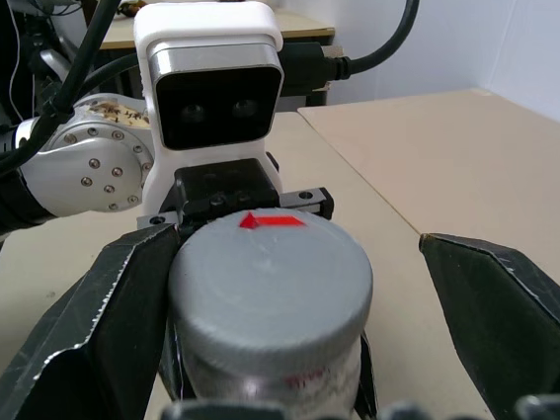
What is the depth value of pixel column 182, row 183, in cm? I'd estimate 15.0 cm.
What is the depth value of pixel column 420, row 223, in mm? Close to 406 mm.
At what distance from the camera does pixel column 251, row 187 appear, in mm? 148 mm, roughly.
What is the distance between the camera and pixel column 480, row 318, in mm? I'd say 78 mm.
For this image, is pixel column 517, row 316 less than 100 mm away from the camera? yep
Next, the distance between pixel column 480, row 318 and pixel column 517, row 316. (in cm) Approximately 1.1 cm.
